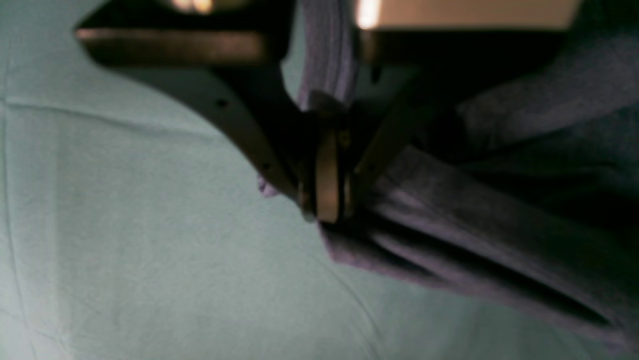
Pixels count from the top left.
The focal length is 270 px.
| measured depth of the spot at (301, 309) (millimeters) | 250 |
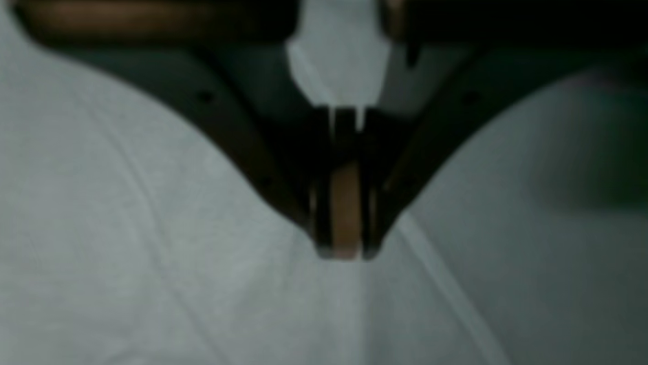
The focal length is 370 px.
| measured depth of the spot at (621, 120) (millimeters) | 175 |
